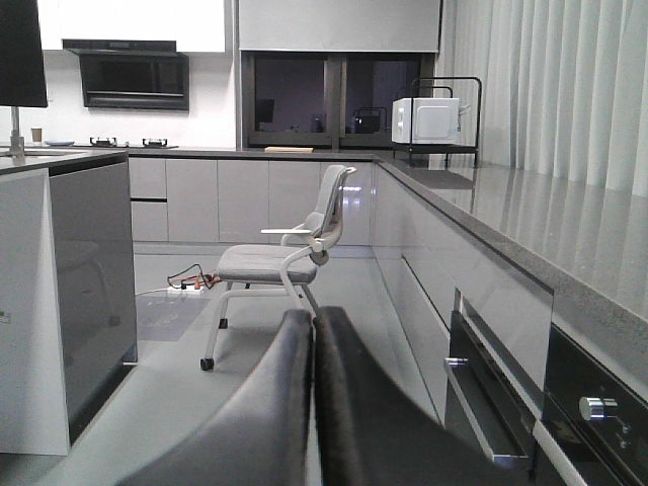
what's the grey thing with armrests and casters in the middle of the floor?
It's a wheeled chair.
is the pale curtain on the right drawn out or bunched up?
drawn out
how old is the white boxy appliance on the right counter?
can't tell from the photo
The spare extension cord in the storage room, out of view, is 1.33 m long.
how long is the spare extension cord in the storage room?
The spare extension cord is 1.33 m long.
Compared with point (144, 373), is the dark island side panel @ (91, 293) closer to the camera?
yes
